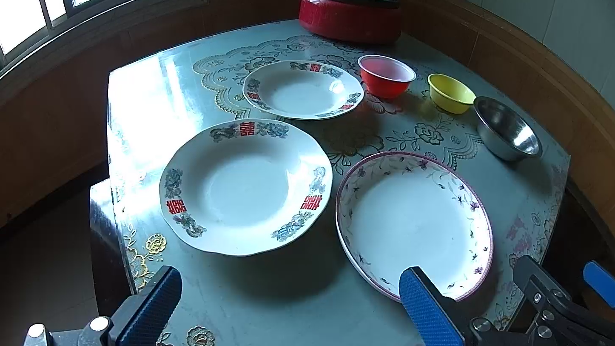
Input: Would you mind estimating how wide the white plate at (250,184) is?
[a] 19 centimeters
[b] 10 centimeters
Output: [a] 19 centimeters
Input: The matching plate at (304,90) is how far from the camera?
[a] 45 centimeters
[b] 78 centimeters
Output: [a] 45 centimeters
Input: Depth estimate for the white plate at (250,184), please.
[a] 9 centimeters
[b] 60 centimeters
[c] 32 centimeters
[d] 17 centimeters
Output: [c] 32 centimeters
Input: checking depth order, the yellow bowl at (446,86) or the metal bowl at (505,132) nearer the camera?
[a] the metal bowl
[b] the yellow bowl
Output: [a] the metal bowl
